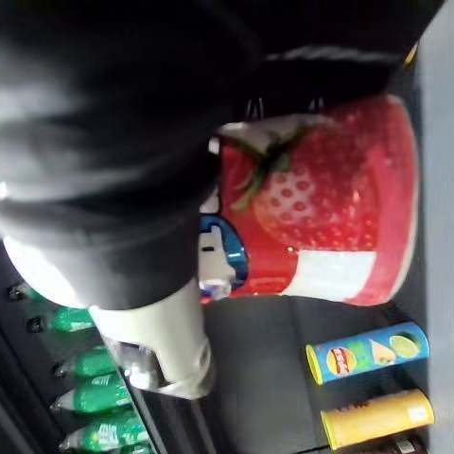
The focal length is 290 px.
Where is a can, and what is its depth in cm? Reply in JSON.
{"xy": [399, 344], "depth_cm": 49.4}
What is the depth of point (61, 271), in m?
0.067
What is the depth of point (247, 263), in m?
0.091
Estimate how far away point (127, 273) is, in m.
0.068
